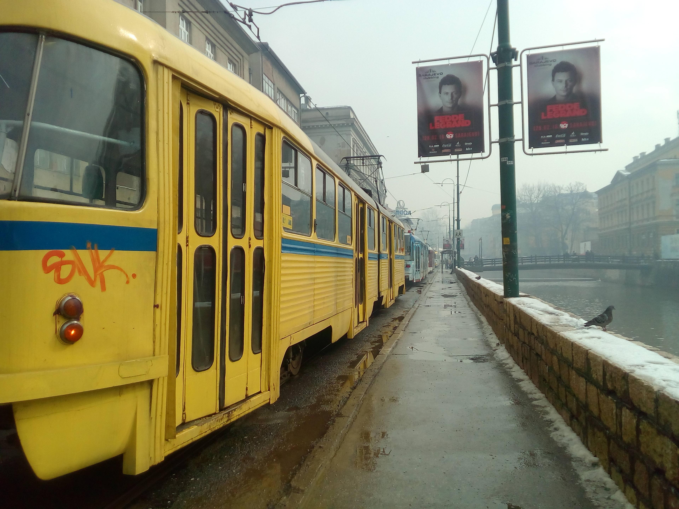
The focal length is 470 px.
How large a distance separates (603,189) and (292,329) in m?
76.0

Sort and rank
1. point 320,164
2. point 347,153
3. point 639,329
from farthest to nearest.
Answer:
1. point 347,153
2. point 639,329
3. point 320,164

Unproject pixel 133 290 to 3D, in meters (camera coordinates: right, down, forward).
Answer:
(-1.17, 0.21, 2.70)

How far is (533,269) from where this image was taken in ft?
182

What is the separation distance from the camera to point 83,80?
2609 mm

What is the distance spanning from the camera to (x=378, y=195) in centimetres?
1195

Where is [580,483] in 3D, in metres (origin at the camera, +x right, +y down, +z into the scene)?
(1.62, 1.54, 3.19)

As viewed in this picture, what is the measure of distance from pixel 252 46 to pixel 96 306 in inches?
960

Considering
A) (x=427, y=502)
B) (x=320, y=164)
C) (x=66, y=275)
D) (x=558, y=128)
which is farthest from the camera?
(x=558, y=128)

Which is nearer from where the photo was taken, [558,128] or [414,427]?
[414,427]

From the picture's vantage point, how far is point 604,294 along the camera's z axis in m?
37.6

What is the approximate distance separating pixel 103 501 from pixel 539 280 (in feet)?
183

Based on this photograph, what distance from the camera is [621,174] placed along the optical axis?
205 feet

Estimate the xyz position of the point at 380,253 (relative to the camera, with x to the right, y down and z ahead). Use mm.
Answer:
(1023, -29, 11773)

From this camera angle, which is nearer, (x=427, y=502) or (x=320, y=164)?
(x=427, y=502)

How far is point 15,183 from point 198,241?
116 cm

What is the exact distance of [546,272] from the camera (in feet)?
216

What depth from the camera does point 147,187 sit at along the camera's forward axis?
9.27ft

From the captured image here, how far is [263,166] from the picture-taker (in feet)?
13.5

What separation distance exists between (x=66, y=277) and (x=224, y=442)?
2274mm

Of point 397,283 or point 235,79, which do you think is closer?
point 235,79

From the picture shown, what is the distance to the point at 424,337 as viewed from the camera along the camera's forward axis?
9477 millimetres

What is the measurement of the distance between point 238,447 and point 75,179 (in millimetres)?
2536
